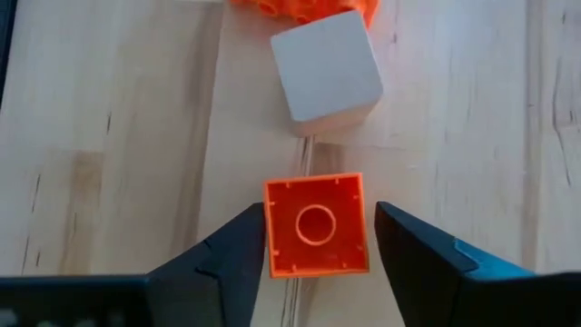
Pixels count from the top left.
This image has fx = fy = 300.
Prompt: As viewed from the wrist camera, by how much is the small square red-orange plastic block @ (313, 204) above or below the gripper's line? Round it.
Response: Estimate: 1 centimeter up.

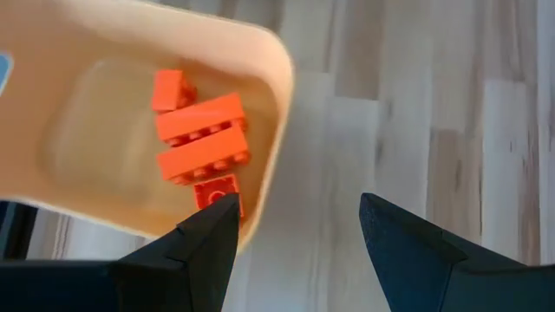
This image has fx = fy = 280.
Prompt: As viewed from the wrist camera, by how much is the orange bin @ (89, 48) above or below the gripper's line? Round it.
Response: Estimate: 6 centimeters up.

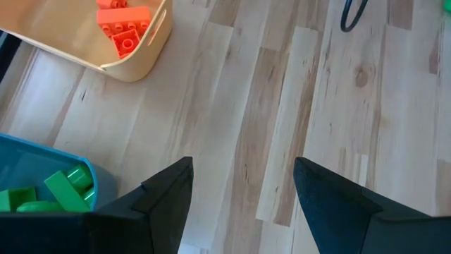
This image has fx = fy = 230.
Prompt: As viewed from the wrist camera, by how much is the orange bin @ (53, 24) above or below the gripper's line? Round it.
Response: Estimate: 9 centimeters up.

